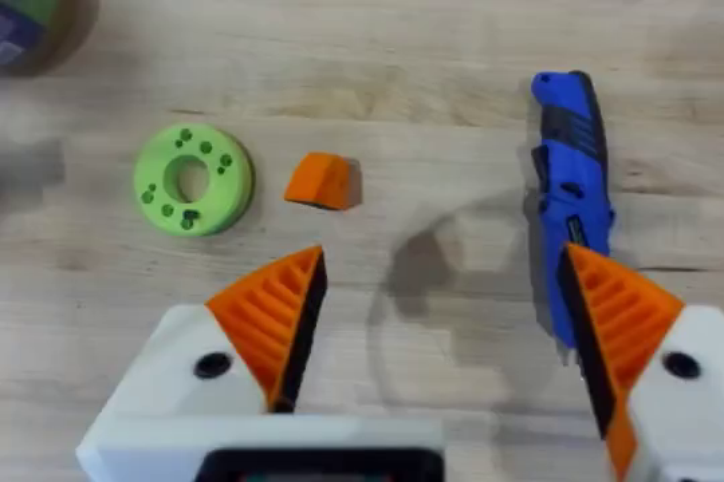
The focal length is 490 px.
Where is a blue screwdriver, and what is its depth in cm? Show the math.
Position in the image: (574, 159)
Opposite edges: (539, 215), (612, 209)
Size in the image = sqrt((612 - 539)^2 + (215 - 209)^2) = 73 px
Physical size ≈ 5.3 cm
Distance from the camera = focal length * physical size / size in the image = 490 * 5.3 / 73 = 35.6 cm
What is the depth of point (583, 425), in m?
0.388
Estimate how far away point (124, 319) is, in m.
0.405
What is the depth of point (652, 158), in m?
0.389
